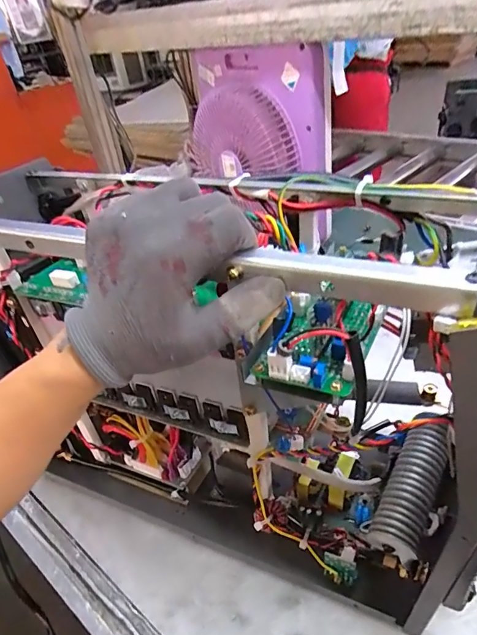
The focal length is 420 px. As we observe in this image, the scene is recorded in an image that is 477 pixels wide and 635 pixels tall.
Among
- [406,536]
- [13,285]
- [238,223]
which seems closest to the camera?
[238,223]

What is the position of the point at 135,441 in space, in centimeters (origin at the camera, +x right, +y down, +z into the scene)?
(-10.2, 12.8, 40.7)

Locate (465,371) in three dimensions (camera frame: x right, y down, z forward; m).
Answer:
(0.102, 0.026, 0.186)

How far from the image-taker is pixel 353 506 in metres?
0.393

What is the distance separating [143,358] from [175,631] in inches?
10.55

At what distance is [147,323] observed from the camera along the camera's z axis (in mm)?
231

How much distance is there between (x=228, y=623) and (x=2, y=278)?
1.142 ft

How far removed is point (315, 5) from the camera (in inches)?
27.97

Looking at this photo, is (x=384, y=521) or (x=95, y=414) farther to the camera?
(x=95, y=414)

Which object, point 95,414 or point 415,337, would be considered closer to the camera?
point 415,337

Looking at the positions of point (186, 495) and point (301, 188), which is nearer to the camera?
point (301, 188)

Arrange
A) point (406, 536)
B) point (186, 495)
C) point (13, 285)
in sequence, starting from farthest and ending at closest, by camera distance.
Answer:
point (186, 495), point (13, 285), point (406, 536)

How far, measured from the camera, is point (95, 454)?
47.4cm

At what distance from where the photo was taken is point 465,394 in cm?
19.1

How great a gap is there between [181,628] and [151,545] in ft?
0.301

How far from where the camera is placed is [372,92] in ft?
5.783

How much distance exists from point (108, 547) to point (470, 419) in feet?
1.250

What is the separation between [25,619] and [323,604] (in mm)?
1114

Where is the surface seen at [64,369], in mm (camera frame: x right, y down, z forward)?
(-101, 34, 248)

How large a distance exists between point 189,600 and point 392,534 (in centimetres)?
20.2

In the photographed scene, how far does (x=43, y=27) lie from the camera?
2.976ft

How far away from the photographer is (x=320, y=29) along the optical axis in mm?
708

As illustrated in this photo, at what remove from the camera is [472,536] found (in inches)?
8.45
